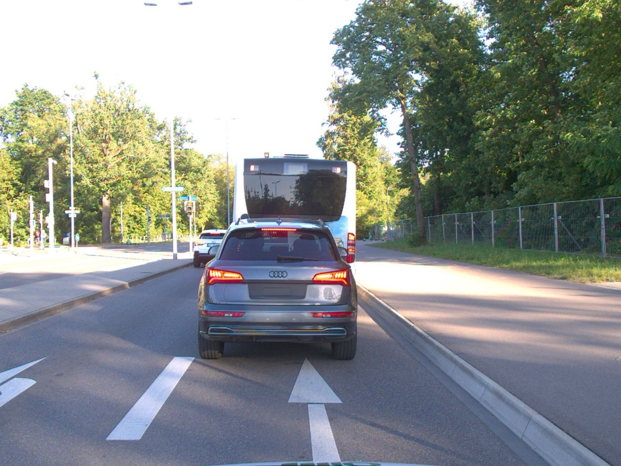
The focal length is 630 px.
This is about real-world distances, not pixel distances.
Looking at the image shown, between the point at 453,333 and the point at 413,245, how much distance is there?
31.5 meters

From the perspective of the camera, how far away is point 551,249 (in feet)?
78.6

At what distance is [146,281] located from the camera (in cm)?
1878

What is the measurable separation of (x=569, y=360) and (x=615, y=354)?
2.12ft

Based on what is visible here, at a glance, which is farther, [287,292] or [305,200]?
[305,200]

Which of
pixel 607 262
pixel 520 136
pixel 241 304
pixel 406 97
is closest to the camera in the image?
pixel 241 304

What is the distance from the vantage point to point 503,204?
112 ft

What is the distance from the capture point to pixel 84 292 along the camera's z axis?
1409 centimetres

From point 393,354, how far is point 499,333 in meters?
1.43

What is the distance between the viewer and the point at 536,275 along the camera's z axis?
54.3 feet

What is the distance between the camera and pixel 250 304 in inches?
267

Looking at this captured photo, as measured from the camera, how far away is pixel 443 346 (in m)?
7.54

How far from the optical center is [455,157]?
1720 inches

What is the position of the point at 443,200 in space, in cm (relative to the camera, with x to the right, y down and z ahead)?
(1115, -258, 5287)

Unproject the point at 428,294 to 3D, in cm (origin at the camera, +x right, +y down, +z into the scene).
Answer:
(244, 121, 1304)

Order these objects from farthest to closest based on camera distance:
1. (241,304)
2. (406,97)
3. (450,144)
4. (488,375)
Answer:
(450,144) > (406,97) > (241,304) > (488,375)

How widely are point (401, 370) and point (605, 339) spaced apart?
98.9 inches

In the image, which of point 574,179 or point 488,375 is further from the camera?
point 574,179

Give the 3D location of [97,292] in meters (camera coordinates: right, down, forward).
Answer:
(-4.86, 1.29, 14.23)

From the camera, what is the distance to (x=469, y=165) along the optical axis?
36.3 m

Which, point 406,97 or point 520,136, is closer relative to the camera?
point 520,136

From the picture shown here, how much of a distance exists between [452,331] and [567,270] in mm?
9587

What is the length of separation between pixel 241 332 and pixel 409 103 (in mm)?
35183
